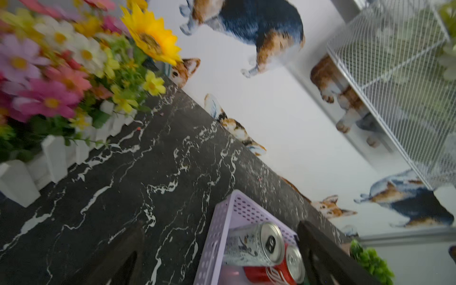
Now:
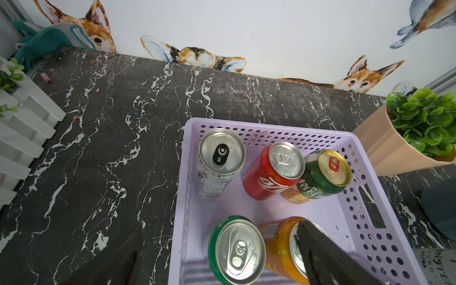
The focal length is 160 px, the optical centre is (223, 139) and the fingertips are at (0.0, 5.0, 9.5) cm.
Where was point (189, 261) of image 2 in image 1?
out of view
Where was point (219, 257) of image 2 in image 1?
out of view
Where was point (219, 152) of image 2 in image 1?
[270, 242]
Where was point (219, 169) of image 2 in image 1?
[269, 256]
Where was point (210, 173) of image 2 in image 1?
[262, 255]
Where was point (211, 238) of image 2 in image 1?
out of view
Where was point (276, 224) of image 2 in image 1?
out of view
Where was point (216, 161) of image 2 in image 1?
[267, 249]
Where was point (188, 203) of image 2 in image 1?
[212, 263]
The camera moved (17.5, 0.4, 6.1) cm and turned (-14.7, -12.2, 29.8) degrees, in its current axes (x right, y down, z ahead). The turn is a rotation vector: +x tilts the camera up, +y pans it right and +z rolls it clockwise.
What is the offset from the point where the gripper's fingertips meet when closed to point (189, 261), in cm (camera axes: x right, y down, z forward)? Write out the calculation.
In image 1: out of view, so can't triangulate
Depth by eye ≈ 24.4 cm
Right of the camera ≈ -5.2 cm
Down from the camera ≈ 17.5 cm
From the fingertips = (right, down, depth) - fingertips = (-5.2, 17.5, 24.4) - (0.0, 5.0, 9.5) = (-5.2, 12.5, 14.9) cm
Between the fingers? no
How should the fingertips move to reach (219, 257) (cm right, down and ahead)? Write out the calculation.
In image 1: out of view, so can't triangulate
Depth by eye ≈ 16.3 cm
Right of the camera ≈ -0.4 cm
Down from the camera ≈ 11.3 cm
From the fingertips = (right, down, depth) - fingertips = (-0.4, 11.3, 16.3) - (0.0, 5.0, 9.5) = (-0.4, 6.3, 6.8) cm
Between the fingers? no
